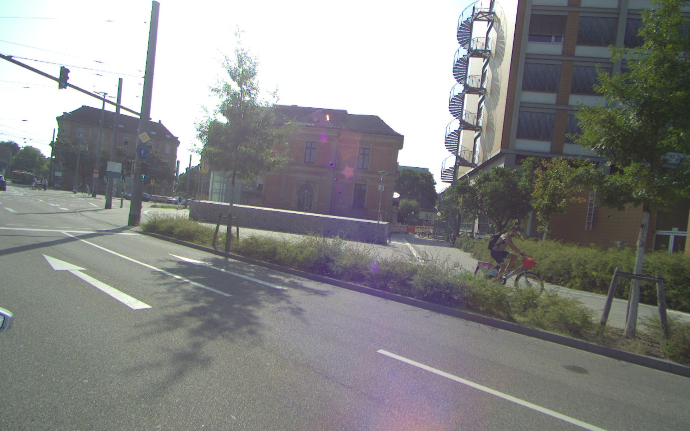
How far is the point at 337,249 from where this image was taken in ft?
34.2

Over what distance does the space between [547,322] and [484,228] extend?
91.7 feet

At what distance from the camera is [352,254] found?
33.1 ft

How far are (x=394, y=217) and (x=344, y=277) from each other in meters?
41.0

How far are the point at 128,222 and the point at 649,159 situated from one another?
2201 centimetres

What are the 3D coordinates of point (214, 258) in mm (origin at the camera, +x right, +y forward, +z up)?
(-3973, 10657, -958)

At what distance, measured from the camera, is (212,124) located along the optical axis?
12783 millimetres

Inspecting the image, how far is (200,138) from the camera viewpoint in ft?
40.6

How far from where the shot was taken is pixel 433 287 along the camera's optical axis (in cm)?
751

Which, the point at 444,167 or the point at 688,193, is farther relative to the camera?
the point at 444,167

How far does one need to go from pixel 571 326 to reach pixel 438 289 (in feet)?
7.97

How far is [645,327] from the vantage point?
7.04 meters

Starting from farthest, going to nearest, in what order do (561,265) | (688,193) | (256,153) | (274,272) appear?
(561,265)
(256,153)
(274,272)
(688,193)

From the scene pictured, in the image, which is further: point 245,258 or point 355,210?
point 355,210

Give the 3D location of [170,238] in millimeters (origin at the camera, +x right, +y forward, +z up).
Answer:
(-6819, 13707, -490)

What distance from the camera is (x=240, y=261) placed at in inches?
418

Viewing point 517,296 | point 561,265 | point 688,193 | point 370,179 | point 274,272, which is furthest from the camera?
point 370,179

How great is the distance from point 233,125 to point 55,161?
83.1 meters

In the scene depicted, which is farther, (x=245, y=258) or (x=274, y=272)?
(x=245, y=258)

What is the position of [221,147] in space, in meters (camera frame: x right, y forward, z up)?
(-4.33, 12.30, 2.60)

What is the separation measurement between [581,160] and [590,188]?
0.77 metres

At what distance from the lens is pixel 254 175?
44.2 feet

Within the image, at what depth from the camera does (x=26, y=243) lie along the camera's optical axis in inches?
354
